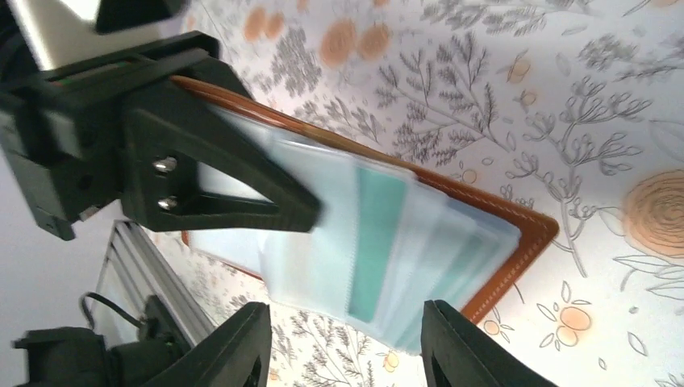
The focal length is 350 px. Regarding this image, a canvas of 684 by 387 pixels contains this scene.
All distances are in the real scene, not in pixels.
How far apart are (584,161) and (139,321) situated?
53.6 centimetres

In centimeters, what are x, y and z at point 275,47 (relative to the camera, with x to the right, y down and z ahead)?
(-7.2, -15.7, 36.3)

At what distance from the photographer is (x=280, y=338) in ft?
1.02

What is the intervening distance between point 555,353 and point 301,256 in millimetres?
140

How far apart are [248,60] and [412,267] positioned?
0.34m

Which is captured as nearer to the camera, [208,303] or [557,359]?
[557,359]

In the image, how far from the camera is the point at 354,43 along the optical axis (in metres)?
0.29

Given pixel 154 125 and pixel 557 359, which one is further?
pixel 557 359

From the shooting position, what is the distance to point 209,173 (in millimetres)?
153

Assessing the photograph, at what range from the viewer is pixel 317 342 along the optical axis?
281 mm

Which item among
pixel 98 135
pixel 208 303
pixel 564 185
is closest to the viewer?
pixel 98 135

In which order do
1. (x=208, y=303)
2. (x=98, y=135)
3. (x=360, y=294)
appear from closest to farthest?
1. (x=98, y=135)
2. (x=360, y=294)
3. (x=208, y=303)

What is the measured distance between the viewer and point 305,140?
129 millimetres

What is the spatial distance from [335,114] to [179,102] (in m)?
0.18

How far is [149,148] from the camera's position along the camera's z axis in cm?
12.9

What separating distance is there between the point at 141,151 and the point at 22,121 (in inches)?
1.32

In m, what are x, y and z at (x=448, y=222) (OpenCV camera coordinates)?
(0.038, 0.009, 0.124)

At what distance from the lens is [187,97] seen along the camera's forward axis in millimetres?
130

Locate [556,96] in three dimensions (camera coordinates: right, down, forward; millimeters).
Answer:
(117, -55, 188)

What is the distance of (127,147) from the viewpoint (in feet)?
0.42

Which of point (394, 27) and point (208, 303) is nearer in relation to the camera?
point (394, 27)

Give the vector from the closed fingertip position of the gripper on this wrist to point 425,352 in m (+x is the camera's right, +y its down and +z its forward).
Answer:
(0.021, 0.010, 0.001)

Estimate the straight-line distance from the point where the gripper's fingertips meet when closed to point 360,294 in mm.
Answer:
64

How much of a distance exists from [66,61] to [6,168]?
1.705ft

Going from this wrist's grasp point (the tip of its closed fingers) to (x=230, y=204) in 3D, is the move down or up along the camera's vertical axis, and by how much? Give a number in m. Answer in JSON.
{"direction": "up", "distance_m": 0.031}

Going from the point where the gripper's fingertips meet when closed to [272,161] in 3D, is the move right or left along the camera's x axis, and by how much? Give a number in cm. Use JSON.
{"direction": "left", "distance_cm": 3.0}

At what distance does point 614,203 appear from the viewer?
0.549ft
